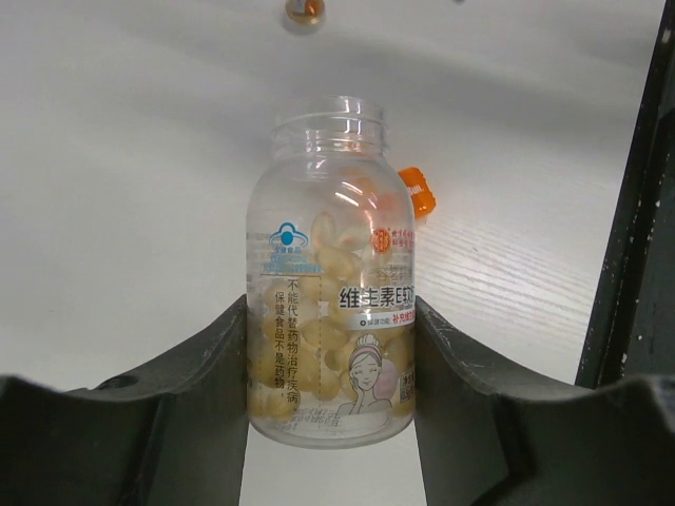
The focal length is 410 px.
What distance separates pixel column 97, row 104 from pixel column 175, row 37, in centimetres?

About 10.2 centimetres, straight-line.

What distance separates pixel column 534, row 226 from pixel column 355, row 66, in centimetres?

About 22.0 centimetres, straight-line.

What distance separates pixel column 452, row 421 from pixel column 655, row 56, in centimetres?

About 47.2 centimetres, straight-line.

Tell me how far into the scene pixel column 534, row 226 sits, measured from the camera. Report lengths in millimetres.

Depth: 344 millimetres.

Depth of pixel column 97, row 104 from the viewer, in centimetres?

Depth: 39.0 centimetres.

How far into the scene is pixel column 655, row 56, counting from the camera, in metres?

Roughly 0.390 metres from the viewpoint.

